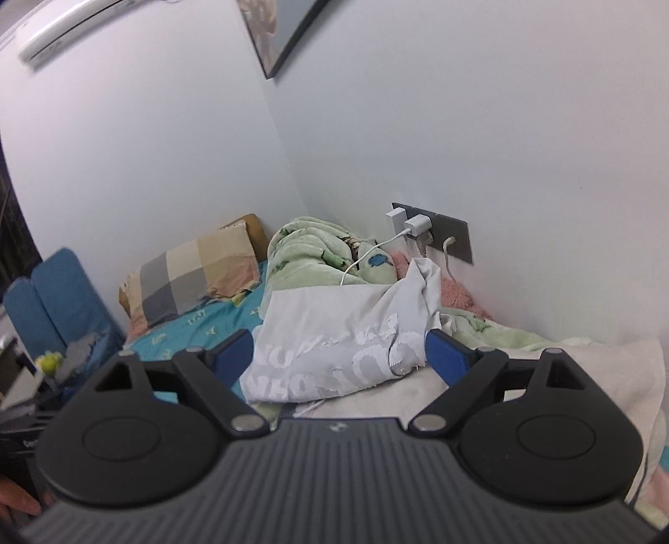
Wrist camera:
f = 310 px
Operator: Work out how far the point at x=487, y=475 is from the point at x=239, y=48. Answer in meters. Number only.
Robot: 1.73
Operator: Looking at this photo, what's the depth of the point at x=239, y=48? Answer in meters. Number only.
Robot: 1.25
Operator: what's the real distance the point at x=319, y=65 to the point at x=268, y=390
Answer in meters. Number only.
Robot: 0.78
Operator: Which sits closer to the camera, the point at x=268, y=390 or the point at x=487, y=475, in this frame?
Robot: point at x=487, y=475
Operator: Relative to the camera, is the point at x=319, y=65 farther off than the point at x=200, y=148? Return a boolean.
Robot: false
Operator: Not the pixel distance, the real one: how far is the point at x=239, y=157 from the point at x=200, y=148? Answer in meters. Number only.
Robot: 0.21
